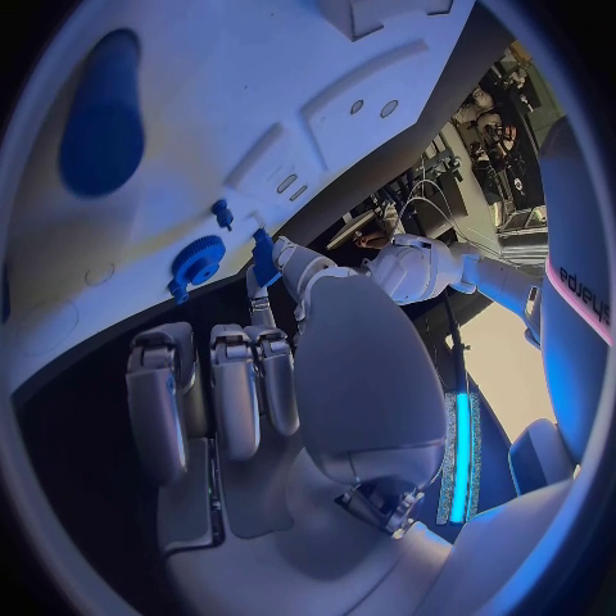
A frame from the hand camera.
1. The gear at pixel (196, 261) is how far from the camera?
15.3 centimetres
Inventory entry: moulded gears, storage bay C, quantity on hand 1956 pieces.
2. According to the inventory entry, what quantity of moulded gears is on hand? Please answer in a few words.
1956 pieces
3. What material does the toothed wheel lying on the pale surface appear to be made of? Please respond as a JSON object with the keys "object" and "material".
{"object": "toothed wheel", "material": "plastic"}
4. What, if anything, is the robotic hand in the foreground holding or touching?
It is holding a small blue part between its fingertips.
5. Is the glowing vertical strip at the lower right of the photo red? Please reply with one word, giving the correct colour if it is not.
Cyan
